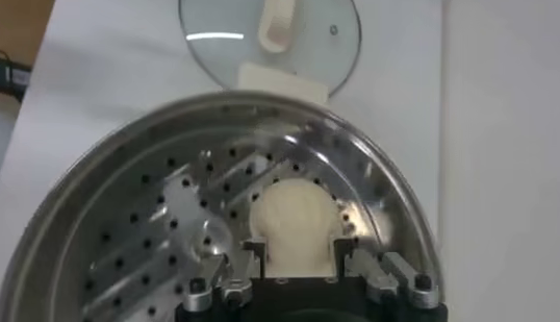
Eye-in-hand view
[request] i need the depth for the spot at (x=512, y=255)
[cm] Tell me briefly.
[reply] It's roughly 44.3 cm from the lens.
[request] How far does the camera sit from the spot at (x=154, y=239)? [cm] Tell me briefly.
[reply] It's 28.3 cm away.
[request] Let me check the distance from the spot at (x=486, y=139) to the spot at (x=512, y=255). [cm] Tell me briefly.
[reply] It comes to 17.6 cm.
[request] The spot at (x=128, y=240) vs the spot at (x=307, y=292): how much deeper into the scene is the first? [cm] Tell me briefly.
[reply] 12.3 cm more distance.
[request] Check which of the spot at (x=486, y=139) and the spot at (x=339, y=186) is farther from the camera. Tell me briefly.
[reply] Probably the spot at (x=486, y=139).
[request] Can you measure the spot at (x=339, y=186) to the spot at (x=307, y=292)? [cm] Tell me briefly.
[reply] Roughly 16.8 cm in a straight line.
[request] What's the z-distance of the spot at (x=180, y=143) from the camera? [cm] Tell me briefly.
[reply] 29.5 cm, roughly.
